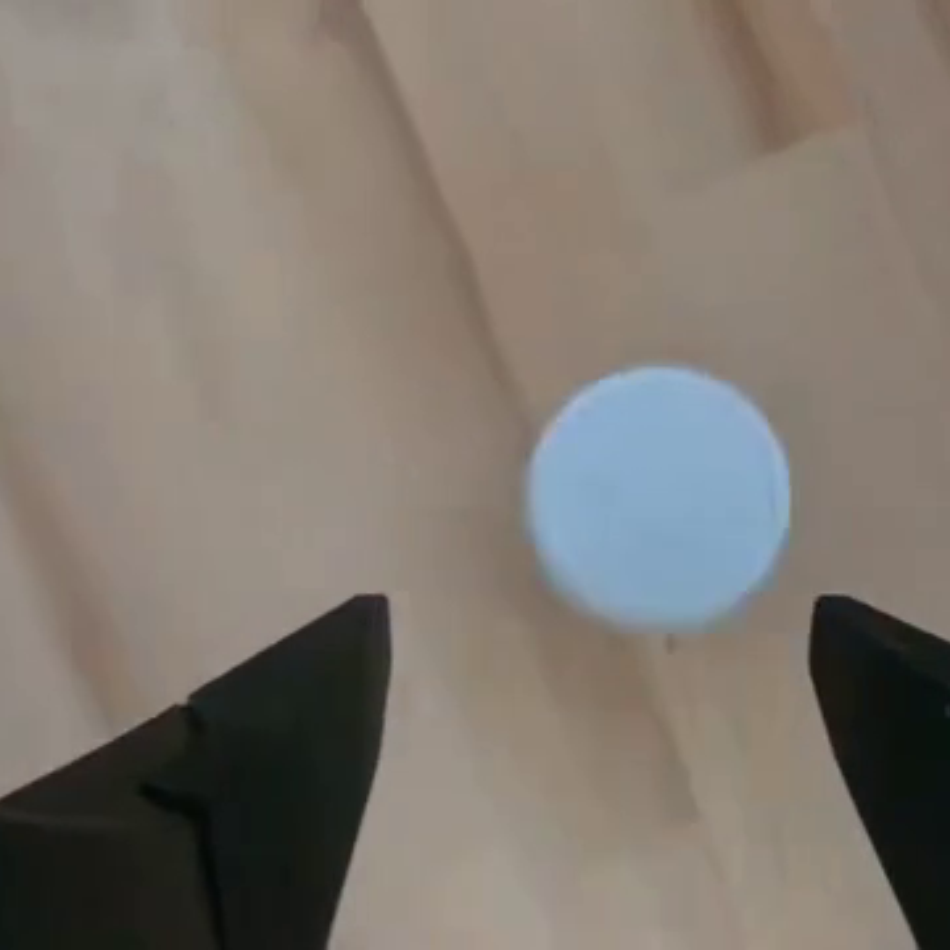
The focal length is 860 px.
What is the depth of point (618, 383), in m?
0.119
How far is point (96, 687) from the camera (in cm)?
21.9
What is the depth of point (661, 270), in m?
0.192
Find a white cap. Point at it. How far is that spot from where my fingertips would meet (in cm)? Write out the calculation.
Where the fingertips would meet: pixel (611, 626), depth ≈ 10.9 cm
White cap: pixel (655, 505), depth ≈ 11.7 cm
Ahead = object depth − fingertip depth = 11.7 − 10.9 = 0.8 cm
Right of the fingertips ≈ 0.7 cm
Down from the fingertips ≈ -1.5 cm
Straight-line distance = √(ahead² + right² + down²) = √(0.8² + 0.7² + (-1.5)²) = 1.8 cm
